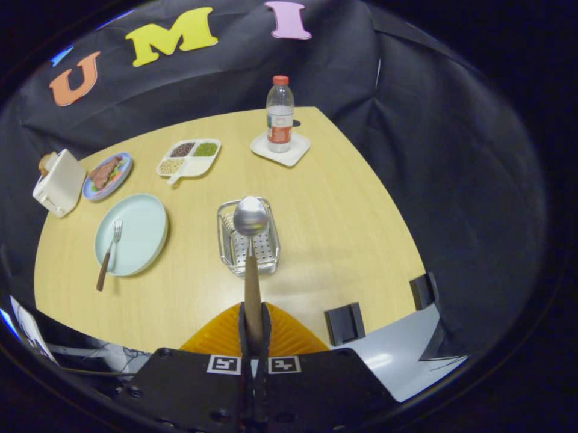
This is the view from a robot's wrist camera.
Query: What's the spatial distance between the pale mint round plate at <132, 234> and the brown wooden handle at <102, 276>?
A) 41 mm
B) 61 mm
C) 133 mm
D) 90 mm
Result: C
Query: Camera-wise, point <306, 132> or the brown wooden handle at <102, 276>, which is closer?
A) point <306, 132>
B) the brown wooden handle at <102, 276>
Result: B
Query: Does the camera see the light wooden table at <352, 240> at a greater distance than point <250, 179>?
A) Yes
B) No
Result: B
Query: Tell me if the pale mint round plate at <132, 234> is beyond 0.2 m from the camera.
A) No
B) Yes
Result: B
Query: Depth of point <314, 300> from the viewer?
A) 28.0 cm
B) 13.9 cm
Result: A
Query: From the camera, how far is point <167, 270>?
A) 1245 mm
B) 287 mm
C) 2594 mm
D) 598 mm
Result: B
